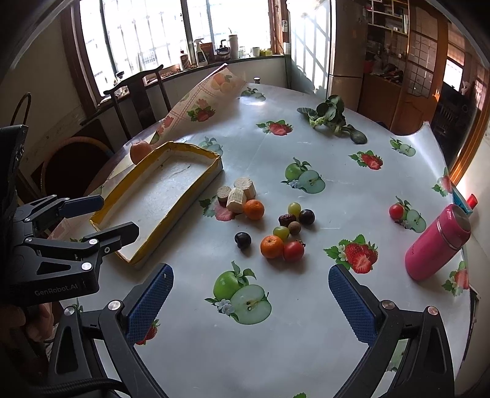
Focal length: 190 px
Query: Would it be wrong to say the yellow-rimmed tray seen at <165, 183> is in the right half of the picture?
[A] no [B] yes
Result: B
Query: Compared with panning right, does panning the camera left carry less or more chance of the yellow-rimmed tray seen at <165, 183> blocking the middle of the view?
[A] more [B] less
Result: A
